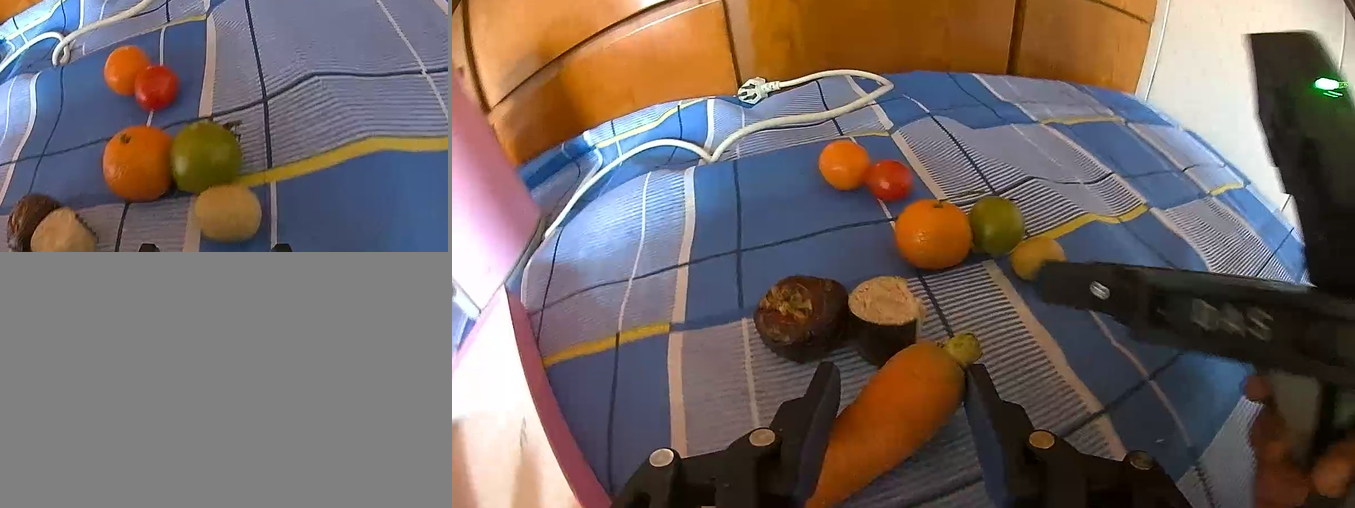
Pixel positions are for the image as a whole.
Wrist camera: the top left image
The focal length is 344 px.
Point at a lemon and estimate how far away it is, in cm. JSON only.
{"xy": [227, 213], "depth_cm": 13.6}
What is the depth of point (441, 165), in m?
0.124
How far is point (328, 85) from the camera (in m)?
0.166
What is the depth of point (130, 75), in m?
0.222
